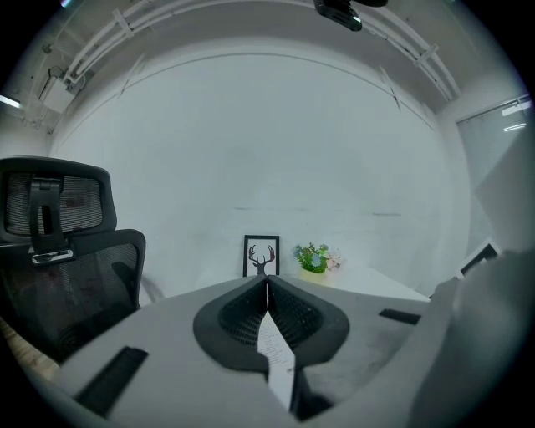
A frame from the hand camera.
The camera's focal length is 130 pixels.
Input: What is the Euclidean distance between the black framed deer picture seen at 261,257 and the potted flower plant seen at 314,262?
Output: 0.217 meters
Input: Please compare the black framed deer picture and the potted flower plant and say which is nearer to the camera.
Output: The potted flower plant
